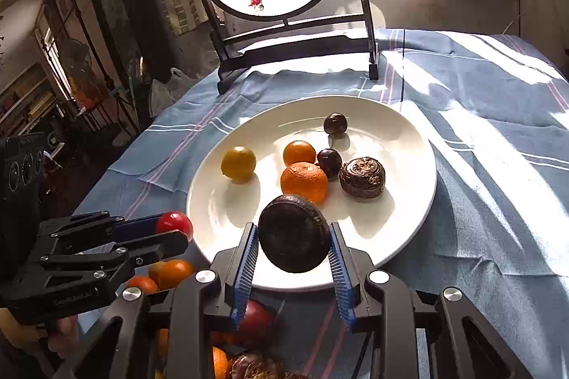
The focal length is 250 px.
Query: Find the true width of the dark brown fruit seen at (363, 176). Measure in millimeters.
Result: around 43 mm
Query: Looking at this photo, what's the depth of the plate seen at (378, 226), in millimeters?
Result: around 204 mm
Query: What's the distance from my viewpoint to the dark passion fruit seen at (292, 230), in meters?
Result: around 0.110 m
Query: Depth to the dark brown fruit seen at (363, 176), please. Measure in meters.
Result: around 0.217 m
